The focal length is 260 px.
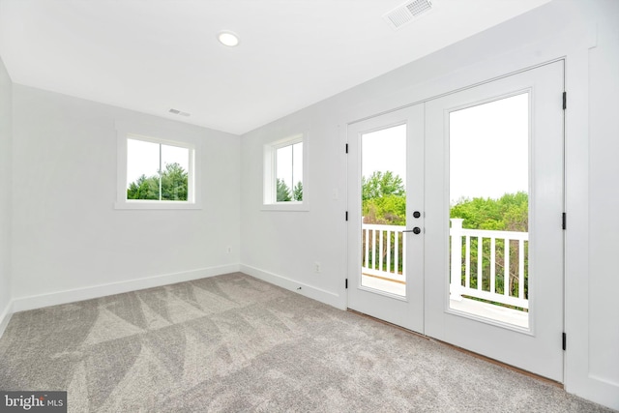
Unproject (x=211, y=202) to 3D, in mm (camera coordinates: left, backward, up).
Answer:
(1637, -4398, 65)

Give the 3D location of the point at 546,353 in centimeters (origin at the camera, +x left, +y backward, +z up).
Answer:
(-155, -172, -96)

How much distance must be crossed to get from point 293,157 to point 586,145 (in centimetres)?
305

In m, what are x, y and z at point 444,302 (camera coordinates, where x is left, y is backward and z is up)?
(-1.12, -2.18, -0.79)

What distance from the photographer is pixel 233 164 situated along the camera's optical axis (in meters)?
4.67

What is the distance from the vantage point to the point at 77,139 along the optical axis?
3.20 meters

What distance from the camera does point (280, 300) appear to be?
324cm

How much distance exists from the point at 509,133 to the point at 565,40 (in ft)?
1.96

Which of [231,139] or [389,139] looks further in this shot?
[231,139]

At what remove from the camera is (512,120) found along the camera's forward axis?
1.90m

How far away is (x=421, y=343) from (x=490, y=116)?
6.19ft

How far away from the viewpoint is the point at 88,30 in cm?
199

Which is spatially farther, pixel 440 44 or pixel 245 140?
pixel 245 140

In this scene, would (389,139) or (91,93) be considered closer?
(389,139)

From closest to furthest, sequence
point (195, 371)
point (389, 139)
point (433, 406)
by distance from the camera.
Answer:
1. point (433, 406)
2. point (195, 371)
3. point (389, 139)

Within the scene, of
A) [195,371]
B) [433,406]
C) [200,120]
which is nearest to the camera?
[433,406]

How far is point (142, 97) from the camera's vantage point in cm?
318

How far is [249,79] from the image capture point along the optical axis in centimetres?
277

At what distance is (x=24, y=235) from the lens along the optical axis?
2891 mm

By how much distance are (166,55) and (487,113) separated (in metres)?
2.71

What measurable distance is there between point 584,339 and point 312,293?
239cm

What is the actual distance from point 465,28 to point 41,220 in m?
4.56

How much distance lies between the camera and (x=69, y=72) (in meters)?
2.60
